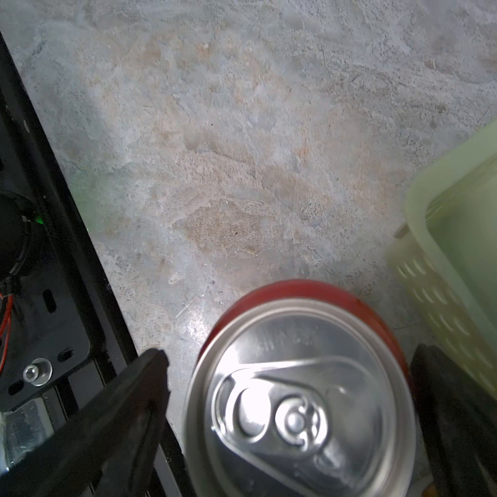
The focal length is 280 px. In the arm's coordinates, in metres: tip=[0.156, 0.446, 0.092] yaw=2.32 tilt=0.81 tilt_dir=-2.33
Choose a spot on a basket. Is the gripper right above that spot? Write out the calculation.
Basket: pixel (415, 202)
Spot straight below the gripper: (287, 404)
Error right in the image ≈ 0.050 m
Error up in the image ≈ 0.068 m
Image right, in the arm's axes = (cos(yaw), sin(yaw)) = (cos(2.32), sin(2.32)) = (-0.681, 0.732)
Image up, in the arm's axes = (-sin(yaw), cos(yaw)) = (-0.732, -0.681)
Move = error right × image right + error up × image up = 0.050 × (-0.681, 0.732) + 0.068 × (-0.732, -0.681) = (-0.084, -0.010) m
Target = tip + move = (0.156, 0.446) + (-0.084, -0.010) = (0.072, 0.436) m
Distance to move = √((-0.084)² + (-0.010)²) = 0.085 m
Lined up (within 0.02 m)? 0.085 ≥ 0.02, so no
